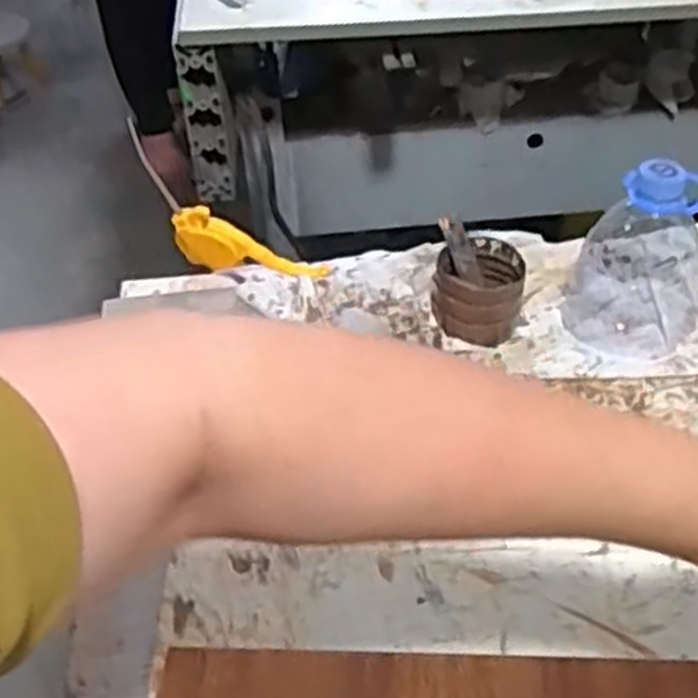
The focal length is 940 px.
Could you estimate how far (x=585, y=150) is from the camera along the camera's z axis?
176.9 centimetres

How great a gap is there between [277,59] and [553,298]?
104.2cm

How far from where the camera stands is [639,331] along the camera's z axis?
27.17 inches

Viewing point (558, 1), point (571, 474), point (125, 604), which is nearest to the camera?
point (571, 474)

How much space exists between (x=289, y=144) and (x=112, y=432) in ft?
4.979

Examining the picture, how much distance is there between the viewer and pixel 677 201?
0.634 m

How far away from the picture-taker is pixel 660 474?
32.9 centimetres

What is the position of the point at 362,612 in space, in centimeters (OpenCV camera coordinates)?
(0.9, 15.0, 53.8)

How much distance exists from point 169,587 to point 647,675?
0.280m

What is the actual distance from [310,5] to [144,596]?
0.931 meters

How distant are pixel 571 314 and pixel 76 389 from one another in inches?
20.63

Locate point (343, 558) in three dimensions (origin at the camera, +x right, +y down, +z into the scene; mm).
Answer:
(-3, 124, 556)

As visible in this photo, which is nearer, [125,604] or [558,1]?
[125,604]

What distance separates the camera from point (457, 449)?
0.993 ft

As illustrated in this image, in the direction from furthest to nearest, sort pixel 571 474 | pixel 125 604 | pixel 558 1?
pixel 558 1 → pixel 125 604 → pixel 571 474

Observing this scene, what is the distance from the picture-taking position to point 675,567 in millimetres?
540

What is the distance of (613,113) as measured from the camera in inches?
67.95

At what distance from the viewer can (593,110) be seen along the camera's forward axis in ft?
5.600

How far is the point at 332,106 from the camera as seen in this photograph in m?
1.682

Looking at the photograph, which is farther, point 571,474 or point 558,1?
point 558,1

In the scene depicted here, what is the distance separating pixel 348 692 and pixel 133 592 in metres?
0.211

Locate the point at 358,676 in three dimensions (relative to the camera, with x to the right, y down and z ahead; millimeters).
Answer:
(5, 137, 395)
